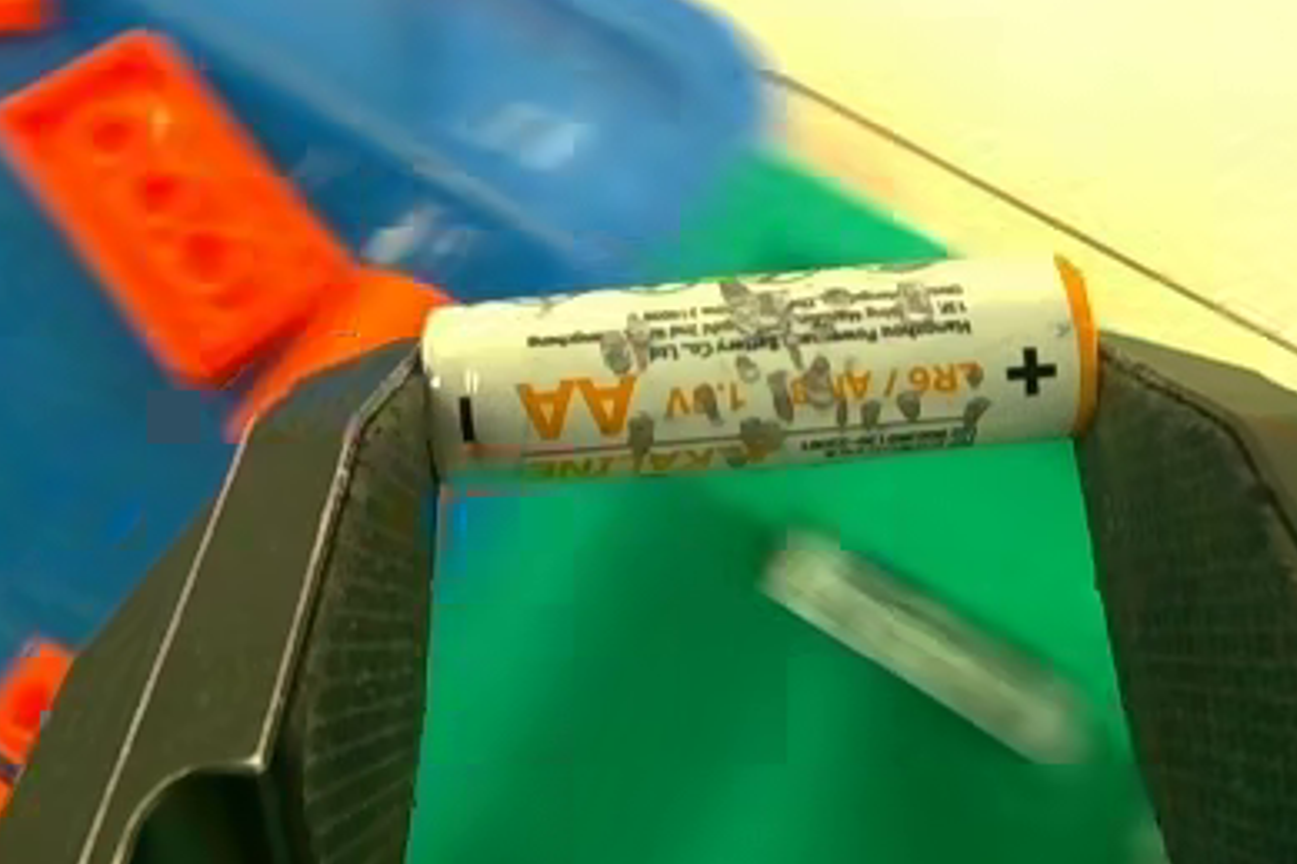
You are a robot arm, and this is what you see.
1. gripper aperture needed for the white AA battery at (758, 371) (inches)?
0.5 in.
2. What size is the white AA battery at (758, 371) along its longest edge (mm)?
47 mm.
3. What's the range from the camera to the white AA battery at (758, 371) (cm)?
9.3 cm.
